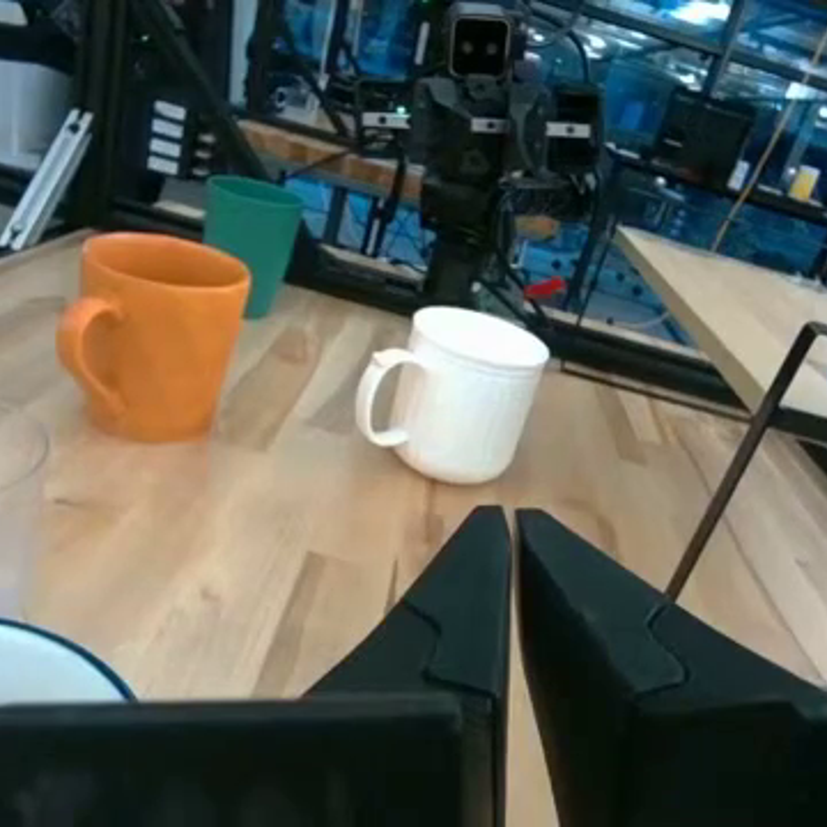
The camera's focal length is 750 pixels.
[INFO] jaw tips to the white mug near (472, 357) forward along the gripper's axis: 307 mm.
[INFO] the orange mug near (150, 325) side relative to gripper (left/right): Left.
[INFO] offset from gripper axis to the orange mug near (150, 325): Left: 166 mm / down: 38 mm.
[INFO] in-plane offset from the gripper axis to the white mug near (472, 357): Left: 2 mm / down: 66 mm.
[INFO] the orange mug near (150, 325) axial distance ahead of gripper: 272 mm.
